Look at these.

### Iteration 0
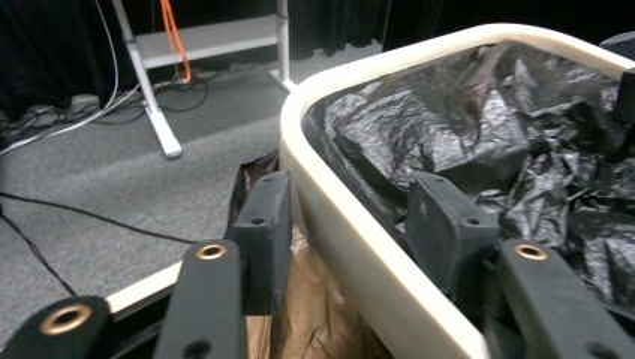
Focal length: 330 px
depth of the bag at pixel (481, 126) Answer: The bag at pixel (481, 126) sits about 0.14 meters away.
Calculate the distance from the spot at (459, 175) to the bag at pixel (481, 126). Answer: Just about 0.03 meters.
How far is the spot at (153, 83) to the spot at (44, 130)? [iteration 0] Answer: About 0.57 meters apart.
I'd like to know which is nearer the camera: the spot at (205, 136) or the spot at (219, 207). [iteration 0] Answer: Going with the spot at (219, 207).

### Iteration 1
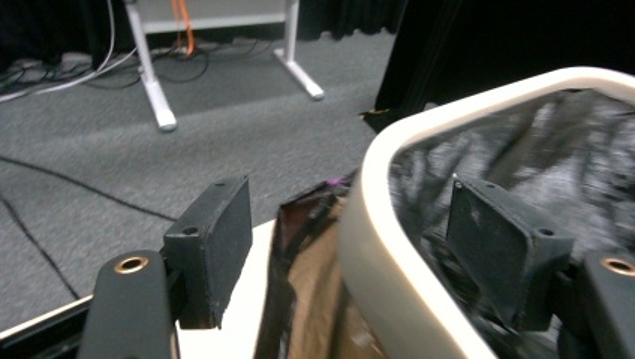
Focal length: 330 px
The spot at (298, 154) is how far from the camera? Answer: Its depth is about 1.40 meters.
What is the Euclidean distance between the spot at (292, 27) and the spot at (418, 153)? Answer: The distance is about 1.81 meters.
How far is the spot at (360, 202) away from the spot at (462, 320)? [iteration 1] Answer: About 0.04 meters, straight-line.
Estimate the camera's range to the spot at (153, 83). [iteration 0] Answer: About 1.82 meters from the camera.
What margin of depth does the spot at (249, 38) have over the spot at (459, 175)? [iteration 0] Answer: Close to 1.58 meters.
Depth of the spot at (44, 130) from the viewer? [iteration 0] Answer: Around 1.50 meters.
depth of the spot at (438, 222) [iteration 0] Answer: 0.08 meters.
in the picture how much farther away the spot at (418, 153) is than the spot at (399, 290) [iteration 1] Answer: My estimate is 0.03 meters.
